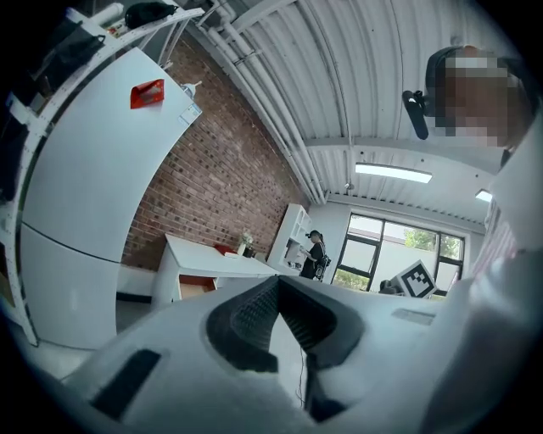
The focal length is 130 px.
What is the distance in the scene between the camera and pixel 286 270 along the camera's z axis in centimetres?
203.8

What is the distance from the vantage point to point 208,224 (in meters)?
1.305

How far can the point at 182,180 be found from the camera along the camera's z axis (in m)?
1.003

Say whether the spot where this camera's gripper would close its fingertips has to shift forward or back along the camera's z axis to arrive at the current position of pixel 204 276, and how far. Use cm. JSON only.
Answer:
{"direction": "forward", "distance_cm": 72.9}

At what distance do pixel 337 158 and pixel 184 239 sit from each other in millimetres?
2667

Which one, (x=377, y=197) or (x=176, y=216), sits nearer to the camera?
(x=176, y=216)

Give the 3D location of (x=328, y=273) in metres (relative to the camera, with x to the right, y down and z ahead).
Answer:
(1.265, 1.387, 2.788)

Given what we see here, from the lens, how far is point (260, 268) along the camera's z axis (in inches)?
56.61

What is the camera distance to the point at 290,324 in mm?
86

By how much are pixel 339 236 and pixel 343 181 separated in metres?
1.345

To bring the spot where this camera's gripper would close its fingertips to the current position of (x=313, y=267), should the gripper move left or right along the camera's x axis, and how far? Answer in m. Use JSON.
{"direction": "right", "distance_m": 0.623}

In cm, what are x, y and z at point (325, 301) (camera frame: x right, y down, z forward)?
(3.0, 5.1, 6.6)

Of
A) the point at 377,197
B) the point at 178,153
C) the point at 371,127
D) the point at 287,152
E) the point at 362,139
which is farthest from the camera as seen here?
the point at 377,197

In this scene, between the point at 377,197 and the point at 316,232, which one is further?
the point at 377,197

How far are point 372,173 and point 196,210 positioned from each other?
2338 millimetres

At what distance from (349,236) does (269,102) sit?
3.352 meters

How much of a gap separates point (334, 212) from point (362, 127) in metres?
2.243

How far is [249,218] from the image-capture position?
1.805 meters

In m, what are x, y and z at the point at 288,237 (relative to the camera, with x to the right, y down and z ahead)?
(0.231, 0.393, 2.234)

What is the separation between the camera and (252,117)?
4.764 feet

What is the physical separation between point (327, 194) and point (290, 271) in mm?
2284

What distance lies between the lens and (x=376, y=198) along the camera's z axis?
8.825ft

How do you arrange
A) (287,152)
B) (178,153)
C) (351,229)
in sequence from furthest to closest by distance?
1. (351,229)
2. (287,152)
3. (178,153)

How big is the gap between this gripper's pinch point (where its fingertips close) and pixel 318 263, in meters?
2.122

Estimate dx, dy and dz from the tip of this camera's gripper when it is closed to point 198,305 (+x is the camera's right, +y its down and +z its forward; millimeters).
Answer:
(-53, -1, -51)

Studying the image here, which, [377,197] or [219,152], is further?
[377,197]

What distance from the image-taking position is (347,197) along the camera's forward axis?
3109mm
